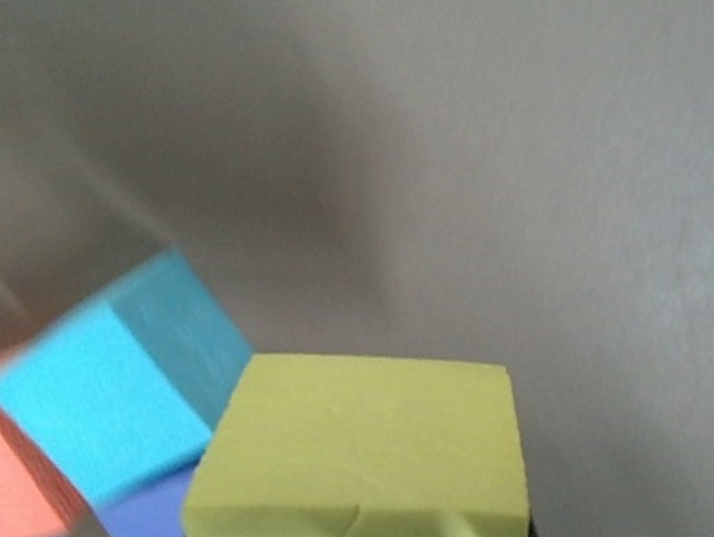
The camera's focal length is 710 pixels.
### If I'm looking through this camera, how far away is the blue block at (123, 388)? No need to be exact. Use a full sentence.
The range from the camera to the blue block at (123, 388) is 24 cm.

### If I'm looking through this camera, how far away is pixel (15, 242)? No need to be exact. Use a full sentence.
The range from the camera to pixel (15, 242) is 30 cm.

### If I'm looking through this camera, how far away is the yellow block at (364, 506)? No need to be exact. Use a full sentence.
The range from the camera to the yellow block at (364, 506) is 12 cm.

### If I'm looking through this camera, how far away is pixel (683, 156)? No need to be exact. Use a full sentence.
The range from the camera to pixel (683, 156) is 25 cm.

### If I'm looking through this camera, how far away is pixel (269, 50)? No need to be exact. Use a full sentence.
The range from the camera to pixel (269, 50) is 26 cm.

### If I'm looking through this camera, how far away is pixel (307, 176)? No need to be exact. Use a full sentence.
The range from the camera to pixel (307, 176) is 27 cm.

